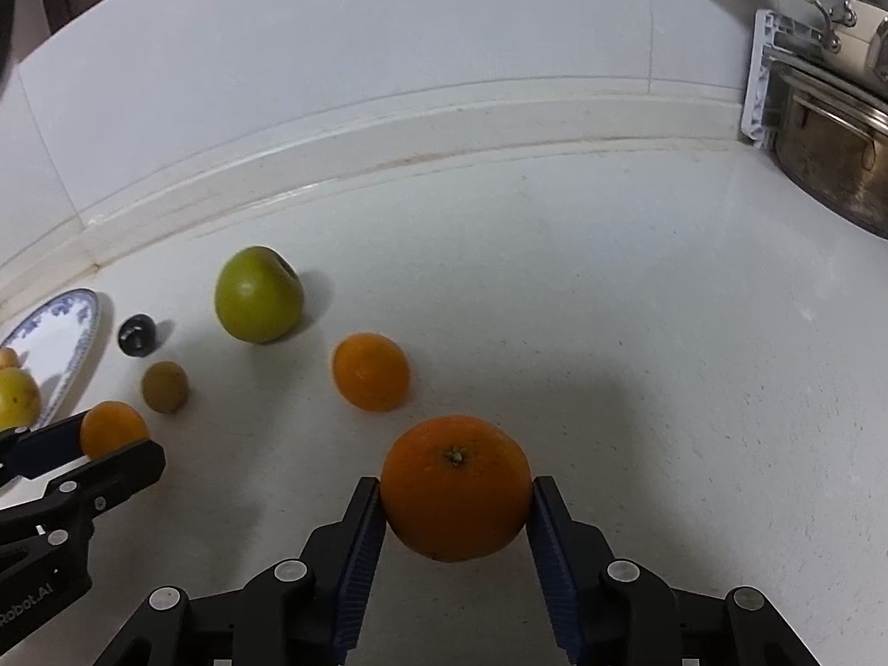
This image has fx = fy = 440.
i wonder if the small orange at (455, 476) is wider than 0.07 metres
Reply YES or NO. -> NO.
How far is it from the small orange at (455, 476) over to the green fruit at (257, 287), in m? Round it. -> 0.15 metres.
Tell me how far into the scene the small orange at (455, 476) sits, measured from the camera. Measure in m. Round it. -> 0.10 metres.
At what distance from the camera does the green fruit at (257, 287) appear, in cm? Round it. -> 19 centimetres.
